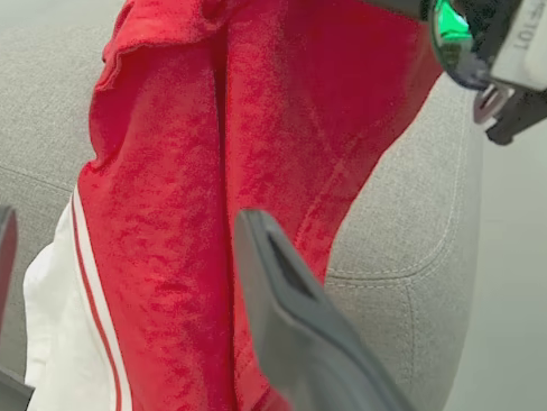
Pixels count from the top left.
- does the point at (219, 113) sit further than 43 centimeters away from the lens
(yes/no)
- no
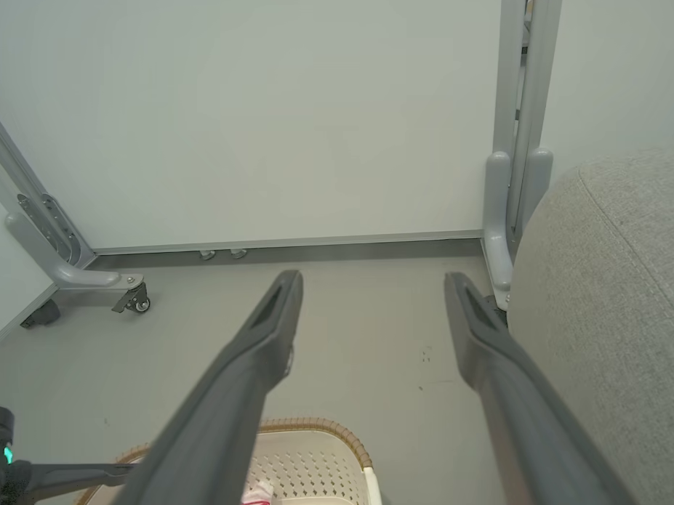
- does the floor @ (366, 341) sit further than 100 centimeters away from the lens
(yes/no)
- no
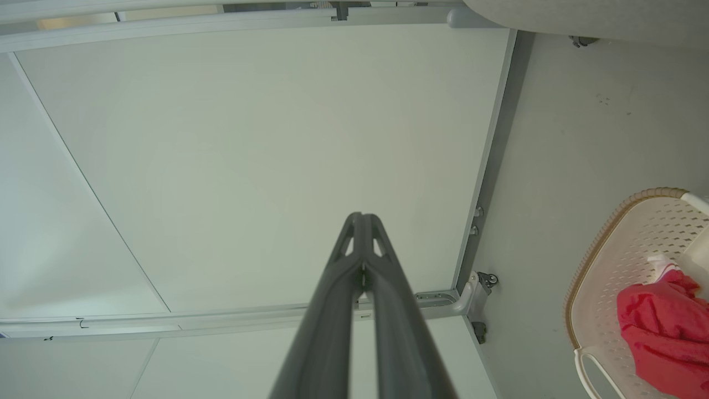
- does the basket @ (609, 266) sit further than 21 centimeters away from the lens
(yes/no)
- yes
